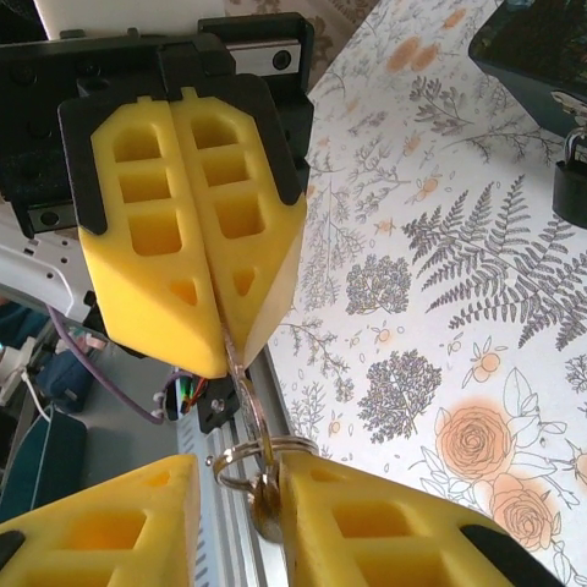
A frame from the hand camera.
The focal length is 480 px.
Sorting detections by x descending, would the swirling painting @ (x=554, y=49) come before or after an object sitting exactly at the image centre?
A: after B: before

B

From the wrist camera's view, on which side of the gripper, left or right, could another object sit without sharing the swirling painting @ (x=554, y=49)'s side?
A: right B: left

B

